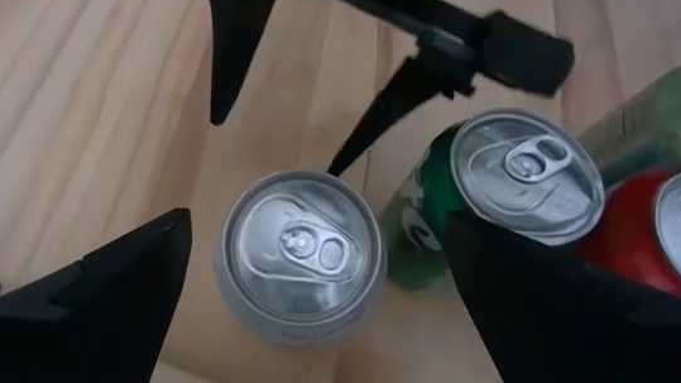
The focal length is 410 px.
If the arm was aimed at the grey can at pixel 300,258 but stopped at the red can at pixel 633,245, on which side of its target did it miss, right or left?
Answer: right
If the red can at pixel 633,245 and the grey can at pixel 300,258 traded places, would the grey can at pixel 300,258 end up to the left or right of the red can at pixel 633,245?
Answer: right
